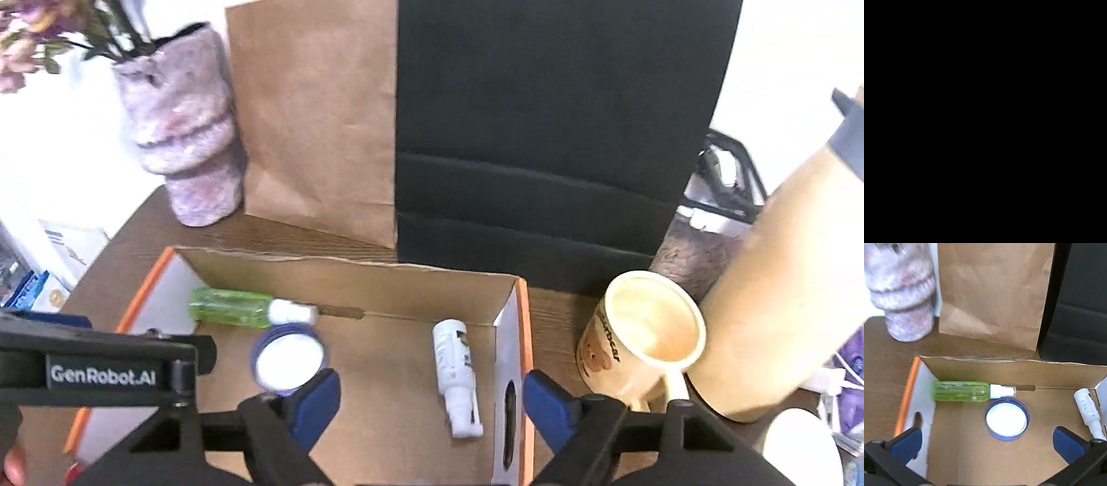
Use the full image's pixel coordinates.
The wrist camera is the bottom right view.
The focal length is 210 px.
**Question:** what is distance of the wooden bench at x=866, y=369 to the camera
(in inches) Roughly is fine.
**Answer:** 15 in

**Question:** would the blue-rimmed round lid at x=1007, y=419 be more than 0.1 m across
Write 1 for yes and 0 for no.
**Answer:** 0

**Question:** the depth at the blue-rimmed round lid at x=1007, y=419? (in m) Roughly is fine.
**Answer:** 0.32 m

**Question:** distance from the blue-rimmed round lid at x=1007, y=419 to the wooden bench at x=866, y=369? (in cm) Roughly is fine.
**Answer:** 29 cm

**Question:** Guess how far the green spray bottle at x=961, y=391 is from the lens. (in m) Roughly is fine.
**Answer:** 0.32 m

